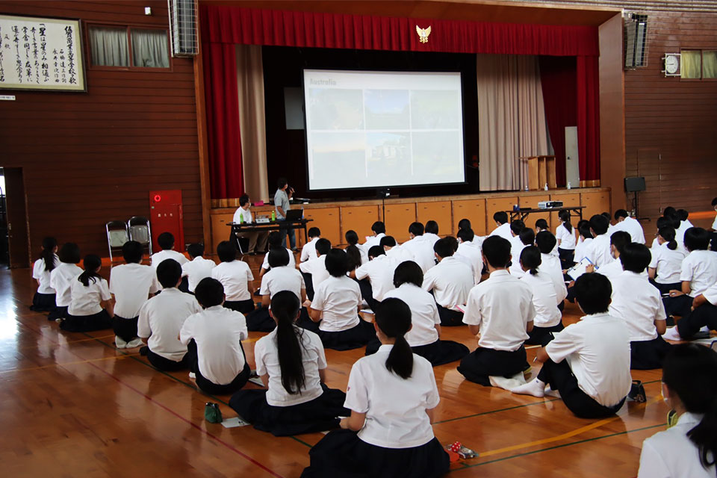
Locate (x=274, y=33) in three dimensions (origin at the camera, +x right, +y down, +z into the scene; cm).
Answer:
(-141, -344, 1076)

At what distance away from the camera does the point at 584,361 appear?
315 centimetres

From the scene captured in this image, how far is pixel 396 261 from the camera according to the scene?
19.0 feet

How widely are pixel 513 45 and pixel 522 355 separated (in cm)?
987

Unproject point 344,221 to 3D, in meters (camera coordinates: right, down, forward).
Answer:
(-0.24, -0.31, 11.23)

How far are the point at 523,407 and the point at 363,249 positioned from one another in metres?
3.39

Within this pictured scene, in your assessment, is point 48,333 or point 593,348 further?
point 48,333

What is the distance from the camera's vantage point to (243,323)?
143 inches

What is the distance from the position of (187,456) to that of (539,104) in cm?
1325

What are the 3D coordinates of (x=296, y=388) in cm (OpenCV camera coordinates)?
(-30, 74, 314)

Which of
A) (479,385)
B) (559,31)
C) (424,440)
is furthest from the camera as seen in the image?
(559,31)

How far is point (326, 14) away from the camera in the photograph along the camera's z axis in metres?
11.1

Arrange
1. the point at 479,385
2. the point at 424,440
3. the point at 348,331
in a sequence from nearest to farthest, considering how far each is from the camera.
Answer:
1. the point at 424,440
2. the point at 479,385
3. the point at 348,331

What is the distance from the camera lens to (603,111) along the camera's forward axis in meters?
13.3

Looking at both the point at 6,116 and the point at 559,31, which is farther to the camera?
the point at 559,31

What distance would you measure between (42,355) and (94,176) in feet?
17.8

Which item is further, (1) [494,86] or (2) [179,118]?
(1) [494,86]

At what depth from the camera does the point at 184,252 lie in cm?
1021

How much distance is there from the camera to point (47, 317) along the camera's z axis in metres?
6.41

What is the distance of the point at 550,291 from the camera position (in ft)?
15.0

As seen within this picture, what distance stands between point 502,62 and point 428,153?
118 inches

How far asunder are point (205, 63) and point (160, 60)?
0.73 metres

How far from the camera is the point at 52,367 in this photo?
15.2 ft
